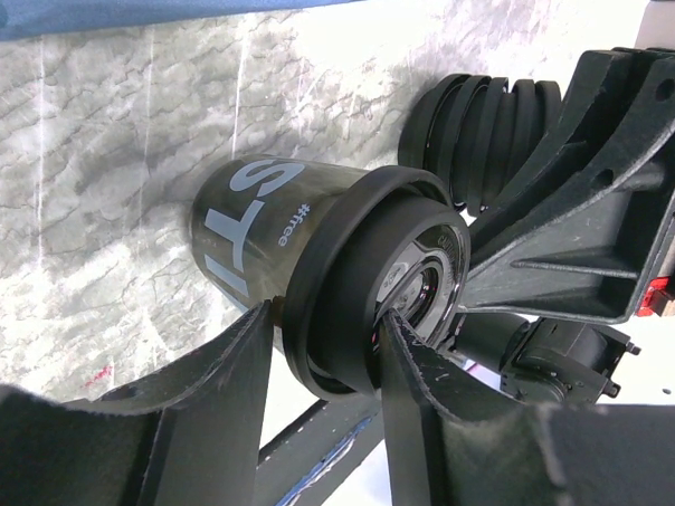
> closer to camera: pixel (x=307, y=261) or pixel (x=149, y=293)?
pixel (x=307, y=261)
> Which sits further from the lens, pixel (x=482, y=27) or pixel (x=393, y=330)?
pixel (x=482, y=27)
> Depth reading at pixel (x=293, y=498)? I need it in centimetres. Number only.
34.2
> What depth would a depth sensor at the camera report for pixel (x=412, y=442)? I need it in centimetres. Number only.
6.7
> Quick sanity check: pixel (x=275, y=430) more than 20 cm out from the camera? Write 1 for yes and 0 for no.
1
